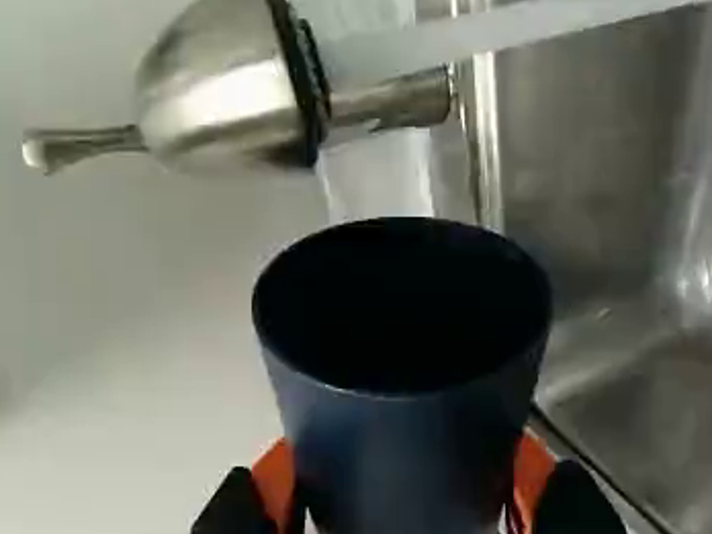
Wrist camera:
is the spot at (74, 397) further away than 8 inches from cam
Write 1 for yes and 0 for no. 1
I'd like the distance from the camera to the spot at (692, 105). 14.9 inches
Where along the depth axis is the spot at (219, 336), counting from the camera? 19.7 inches
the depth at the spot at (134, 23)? 15.6 inches
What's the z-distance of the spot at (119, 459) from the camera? 19.8 inches
